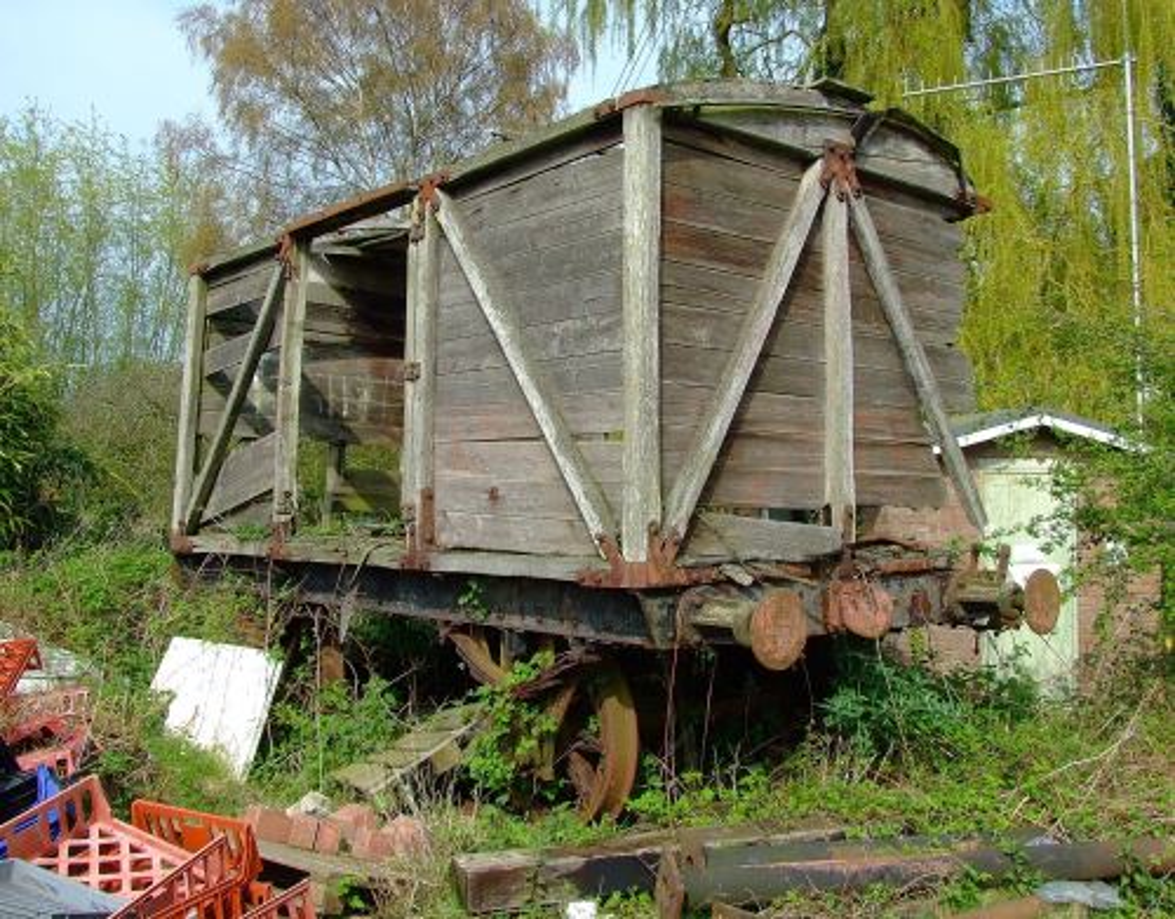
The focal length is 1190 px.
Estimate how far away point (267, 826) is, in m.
5.58
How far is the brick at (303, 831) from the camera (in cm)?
556.2
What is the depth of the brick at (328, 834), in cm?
553.1
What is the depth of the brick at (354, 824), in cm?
588.3
